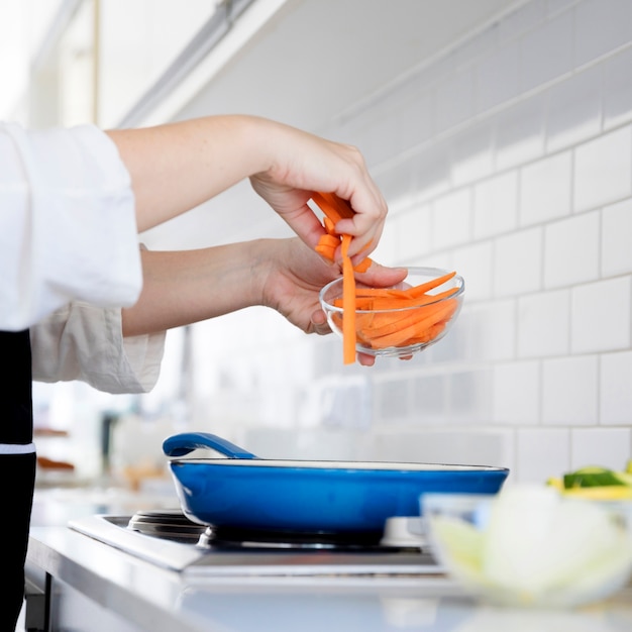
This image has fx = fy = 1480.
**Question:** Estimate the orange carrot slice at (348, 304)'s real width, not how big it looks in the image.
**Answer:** about 1 cm

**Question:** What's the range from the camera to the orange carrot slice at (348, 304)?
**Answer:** about 138 cm

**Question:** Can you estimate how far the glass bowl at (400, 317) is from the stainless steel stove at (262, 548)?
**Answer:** about 30 cm

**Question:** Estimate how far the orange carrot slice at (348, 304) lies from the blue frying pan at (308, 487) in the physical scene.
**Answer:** about 23 cm

